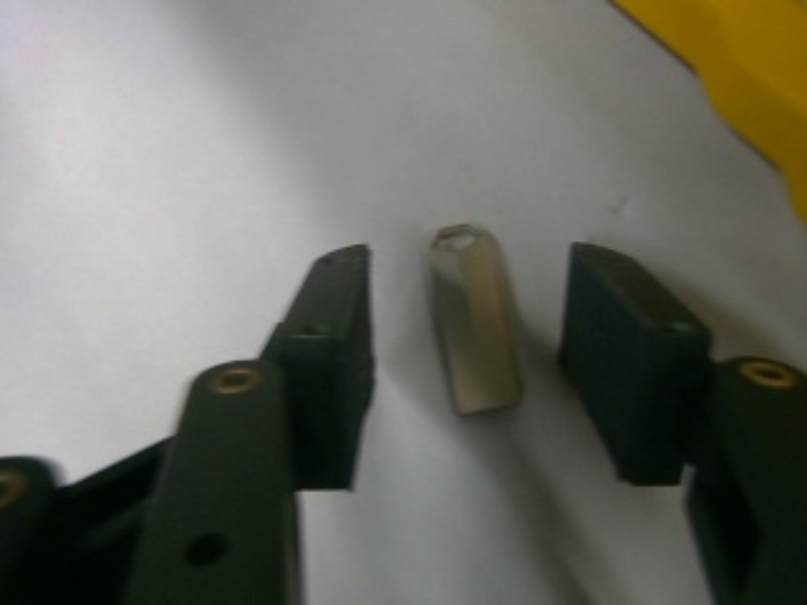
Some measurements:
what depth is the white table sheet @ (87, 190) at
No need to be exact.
Around 14 centimeters.
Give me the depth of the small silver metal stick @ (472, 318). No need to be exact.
Around 11 centimeters.
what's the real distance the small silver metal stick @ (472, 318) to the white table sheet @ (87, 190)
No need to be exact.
Around 10 centimeters.
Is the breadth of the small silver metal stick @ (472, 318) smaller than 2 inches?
Yes.
